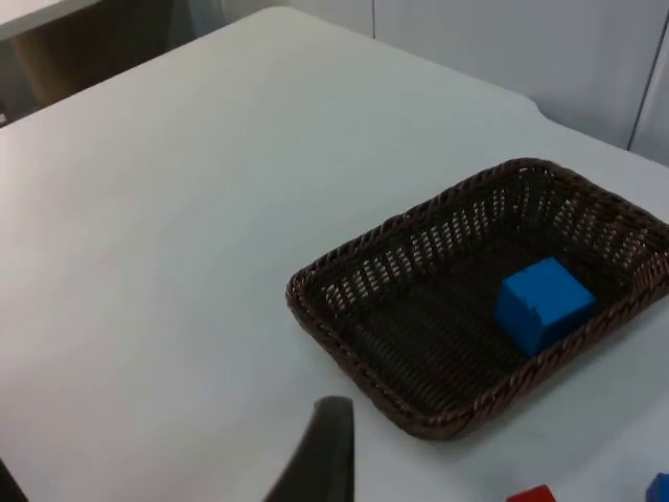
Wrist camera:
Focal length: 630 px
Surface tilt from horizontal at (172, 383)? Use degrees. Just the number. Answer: 0
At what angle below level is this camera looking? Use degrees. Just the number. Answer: 44
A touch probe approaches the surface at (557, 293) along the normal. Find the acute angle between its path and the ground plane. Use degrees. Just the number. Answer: 86
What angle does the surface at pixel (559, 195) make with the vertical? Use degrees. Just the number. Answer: 22
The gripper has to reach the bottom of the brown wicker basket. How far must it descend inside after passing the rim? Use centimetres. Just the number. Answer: 5.7
